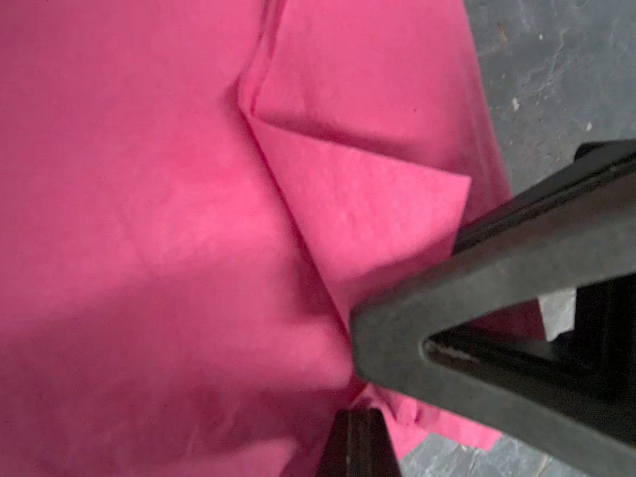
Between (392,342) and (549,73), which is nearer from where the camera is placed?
(392,342)

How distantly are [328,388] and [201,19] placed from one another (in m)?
0.087

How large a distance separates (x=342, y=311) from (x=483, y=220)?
1.52 inches

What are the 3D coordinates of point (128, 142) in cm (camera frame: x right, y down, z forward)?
(-3.7, -1.8, 7.4)

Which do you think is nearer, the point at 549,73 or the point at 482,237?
the point at 482,237

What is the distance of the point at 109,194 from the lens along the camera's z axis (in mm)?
73

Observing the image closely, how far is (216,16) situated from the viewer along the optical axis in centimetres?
7.9

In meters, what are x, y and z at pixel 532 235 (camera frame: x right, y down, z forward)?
(0.039, -0.001, 0.059)

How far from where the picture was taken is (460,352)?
0.072 meters

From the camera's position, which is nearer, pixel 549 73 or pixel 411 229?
pixel 411 229

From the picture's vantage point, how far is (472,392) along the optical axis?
0.068m

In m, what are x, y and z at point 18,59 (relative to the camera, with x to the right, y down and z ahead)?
(-0.052, -0.029, 0.067)

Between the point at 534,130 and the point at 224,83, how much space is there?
11.9 centimetres

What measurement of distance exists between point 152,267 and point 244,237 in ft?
0.064

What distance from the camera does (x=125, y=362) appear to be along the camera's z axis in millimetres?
75

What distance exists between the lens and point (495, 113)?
12.1 cm

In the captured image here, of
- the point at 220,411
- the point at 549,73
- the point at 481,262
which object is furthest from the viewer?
the point at 549,73

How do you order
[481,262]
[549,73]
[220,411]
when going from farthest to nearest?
1. [549,73]
2. [220,411]
3. [481,262]

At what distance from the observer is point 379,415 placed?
8.7 cm

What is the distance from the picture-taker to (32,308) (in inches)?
2.71

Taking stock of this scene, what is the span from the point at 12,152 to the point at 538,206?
10.3 cm

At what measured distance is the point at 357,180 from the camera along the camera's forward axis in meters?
0.071
